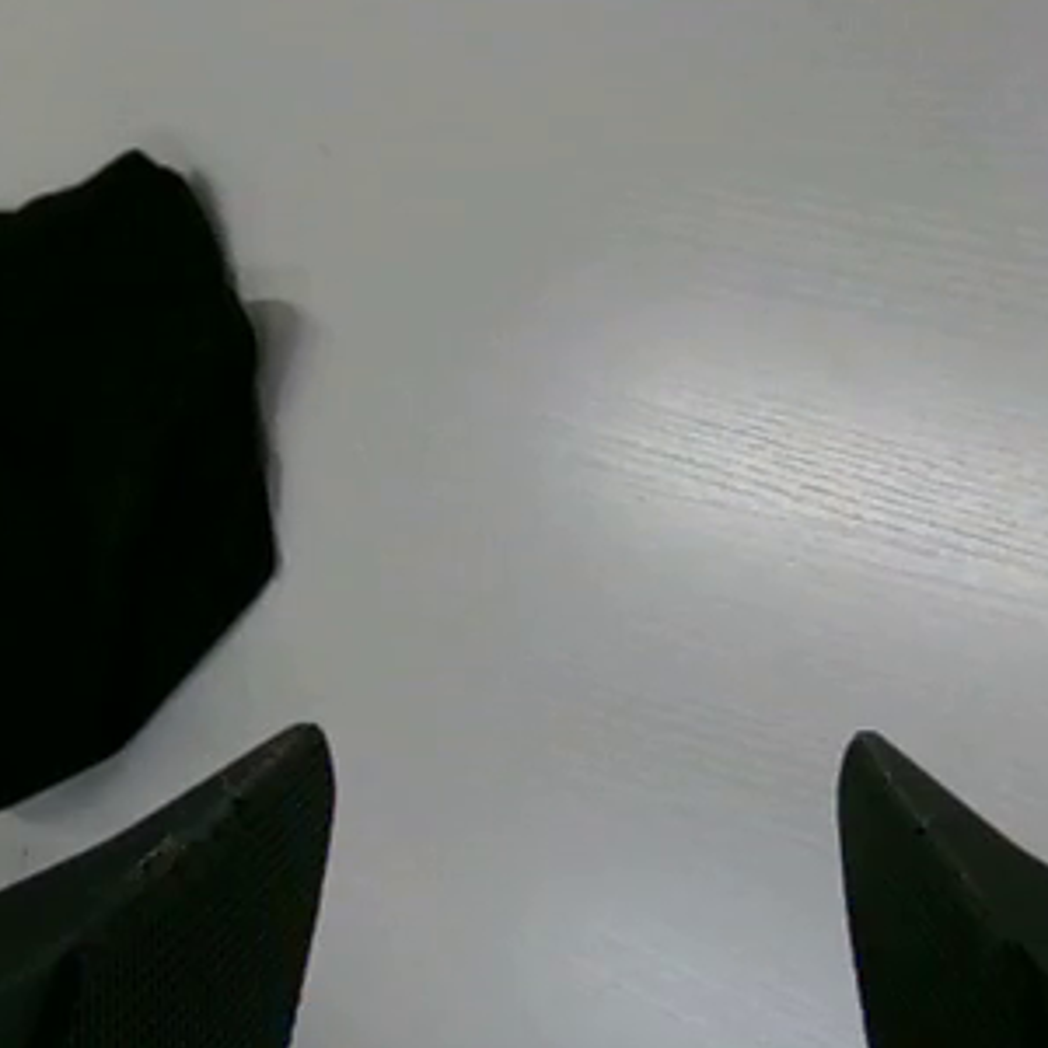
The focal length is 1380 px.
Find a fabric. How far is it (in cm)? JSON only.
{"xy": [64, 424], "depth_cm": 58.8}
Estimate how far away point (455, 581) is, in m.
0.497
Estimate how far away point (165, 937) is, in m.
0.098
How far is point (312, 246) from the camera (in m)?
0.534
